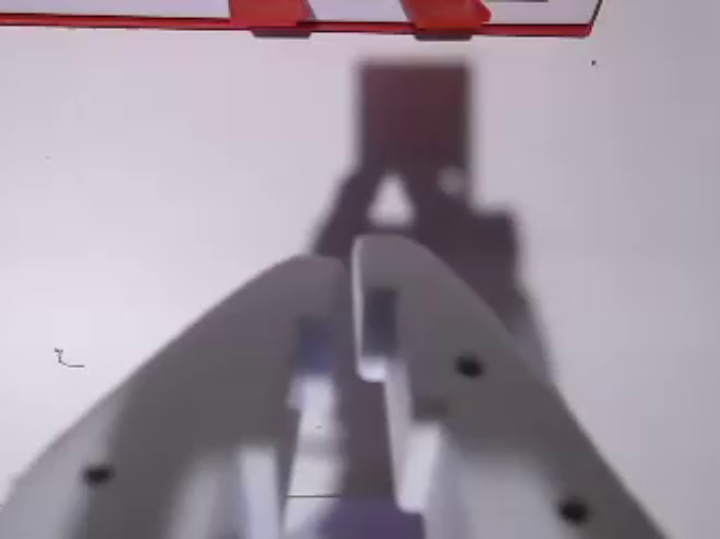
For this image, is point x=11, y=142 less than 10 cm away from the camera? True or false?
False.
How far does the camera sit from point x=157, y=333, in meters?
0.275 m.
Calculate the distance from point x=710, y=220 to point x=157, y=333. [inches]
8.6 in.
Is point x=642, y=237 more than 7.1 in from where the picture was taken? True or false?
True.
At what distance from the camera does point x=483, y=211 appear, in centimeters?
29.8 cm.
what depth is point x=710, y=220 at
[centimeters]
31.7 cm.
